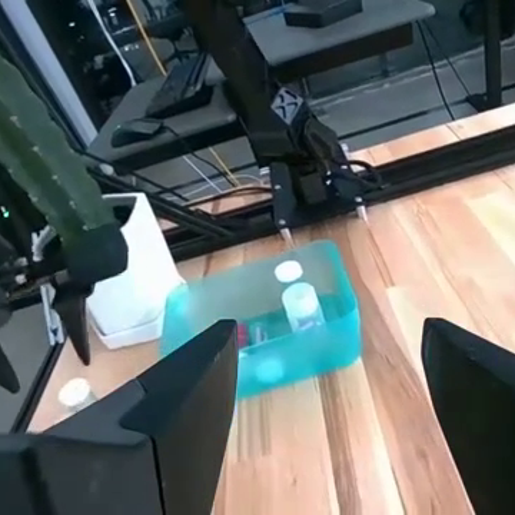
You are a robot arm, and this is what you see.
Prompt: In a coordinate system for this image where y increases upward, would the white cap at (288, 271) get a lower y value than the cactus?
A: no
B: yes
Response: B: yes

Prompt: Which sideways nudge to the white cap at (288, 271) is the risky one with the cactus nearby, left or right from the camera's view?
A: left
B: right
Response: A: left

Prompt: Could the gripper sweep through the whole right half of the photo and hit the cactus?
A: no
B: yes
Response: A: no

